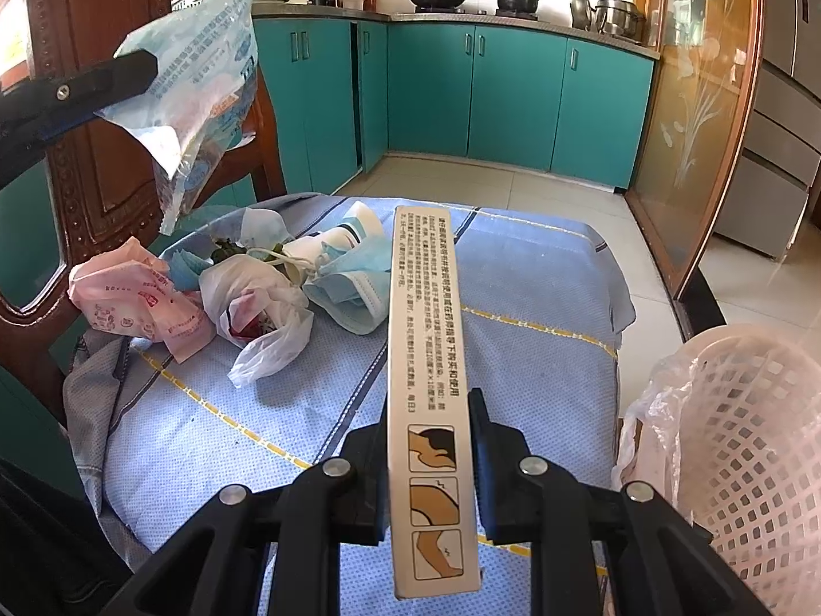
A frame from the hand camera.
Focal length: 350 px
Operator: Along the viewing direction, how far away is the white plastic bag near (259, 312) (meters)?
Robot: 0.209
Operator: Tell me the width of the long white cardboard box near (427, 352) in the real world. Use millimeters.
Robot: 23
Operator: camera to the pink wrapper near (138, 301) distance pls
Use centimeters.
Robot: 20.8
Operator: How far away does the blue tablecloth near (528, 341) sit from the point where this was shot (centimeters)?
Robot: 24.3
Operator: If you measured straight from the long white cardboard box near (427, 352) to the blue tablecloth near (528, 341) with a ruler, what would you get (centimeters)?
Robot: 15.6
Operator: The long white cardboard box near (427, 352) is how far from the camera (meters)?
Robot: 0.103
